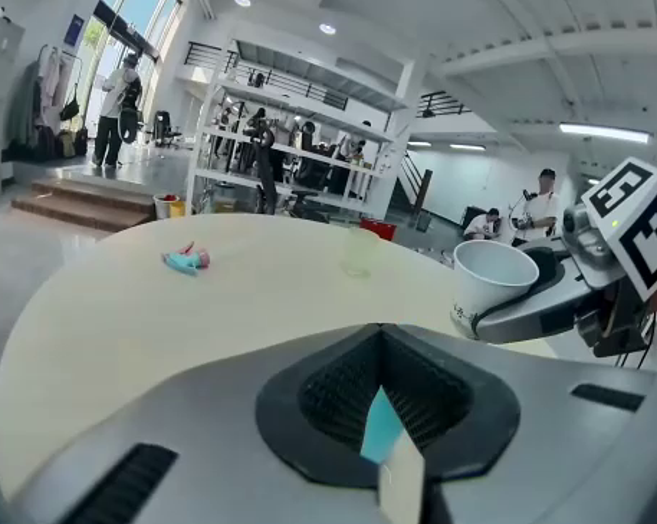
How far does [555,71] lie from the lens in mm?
927

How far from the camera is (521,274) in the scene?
15.4 cm

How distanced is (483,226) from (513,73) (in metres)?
2.721

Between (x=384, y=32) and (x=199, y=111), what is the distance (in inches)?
283.49

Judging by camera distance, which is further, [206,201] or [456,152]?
[456,152]

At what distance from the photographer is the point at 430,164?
5307mm

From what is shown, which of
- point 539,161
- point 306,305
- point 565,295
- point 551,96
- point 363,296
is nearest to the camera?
point 565,295

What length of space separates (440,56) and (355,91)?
1.468m

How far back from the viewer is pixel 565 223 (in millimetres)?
122

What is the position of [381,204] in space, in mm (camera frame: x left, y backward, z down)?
(-644, -2532, -703)

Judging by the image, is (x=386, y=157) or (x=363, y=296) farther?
(x=386, y=157)

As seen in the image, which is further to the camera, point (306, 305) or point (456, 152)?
point (456, 152)

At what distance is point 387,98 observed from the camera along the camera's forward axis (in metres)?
1.802

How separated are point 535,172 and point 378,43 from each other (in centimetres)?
414.6

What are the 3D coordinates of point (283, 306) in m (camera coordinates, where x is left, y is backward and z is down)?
(0.075, -0.372, 0.075)

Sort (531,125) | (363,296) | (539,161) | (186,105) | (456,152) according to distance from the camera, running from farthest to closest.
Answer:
1. (186,105)
2. (456,152)
3. (539,161)
4. (531,125)
5. (363,296)

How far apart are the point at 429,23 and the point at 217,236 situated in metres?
2.928

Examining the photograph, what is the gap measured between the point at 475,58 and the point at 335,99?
5947 millimetres

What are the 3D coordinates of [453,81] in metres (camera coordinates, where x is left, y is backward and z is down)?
(-1.732, -2.101, -2.617)

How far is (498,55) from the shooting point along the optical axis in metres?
1.188

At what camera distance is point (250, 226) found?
2.149 ft

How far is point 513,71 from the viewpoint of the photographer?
138.1 cm

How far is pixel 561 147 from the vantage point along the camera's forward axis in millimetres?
2352
